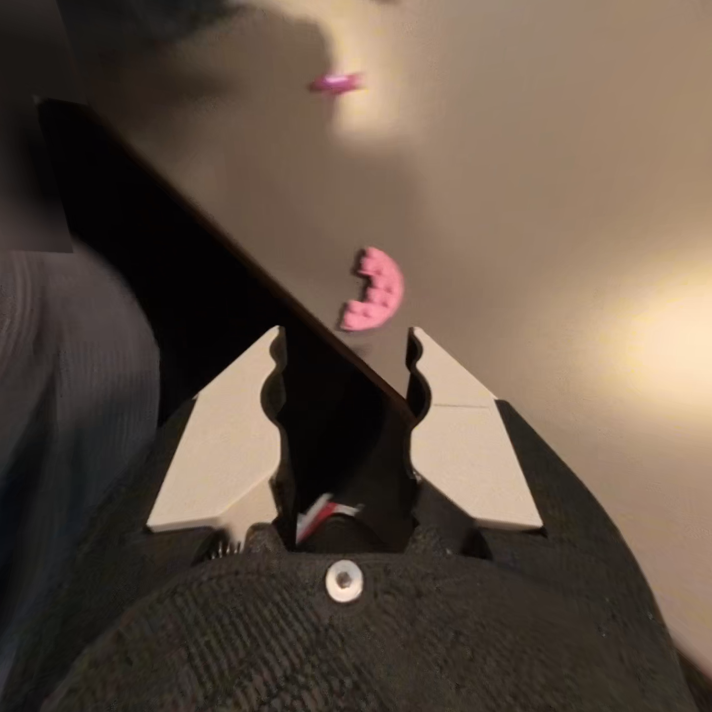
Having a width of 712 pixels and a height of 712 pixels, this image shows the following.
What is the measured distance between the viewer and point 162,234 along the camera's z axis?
0.209 meters

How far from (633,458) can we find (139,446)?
25.2cm

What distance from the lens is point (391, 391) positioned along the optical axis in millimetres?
166

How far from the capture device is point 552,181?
18.4 centimetres

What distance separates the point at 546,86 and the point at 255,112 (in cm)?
17.5

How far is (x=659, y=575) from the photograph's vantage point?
0.145 meters

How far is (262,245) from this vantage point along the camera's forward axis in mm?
179

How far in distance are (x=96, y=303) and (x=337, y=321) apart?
137 millimetres

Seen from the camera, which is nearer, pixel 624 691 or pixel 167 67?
pixel 624 691

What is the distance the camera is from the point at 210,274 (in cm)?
20.1

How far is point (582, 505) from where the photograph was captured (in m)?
0.066

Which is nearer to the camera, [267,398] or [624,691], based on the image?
[624,691]

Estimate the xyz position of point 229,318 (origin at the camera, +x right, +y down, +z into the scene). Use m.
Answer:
(-0.080, -0.023, 0.199)

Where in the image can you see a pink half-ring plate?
(375, 294)

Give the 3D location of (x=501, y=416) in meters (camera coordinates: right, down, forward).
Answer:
(0.039, 0.016, 0.087)

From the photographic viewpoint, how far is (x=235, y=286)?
19.6 centimetres

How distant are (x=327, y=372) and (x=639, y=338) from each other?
0.545ft

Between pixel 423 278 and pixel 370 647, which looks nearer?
pixel 370 647
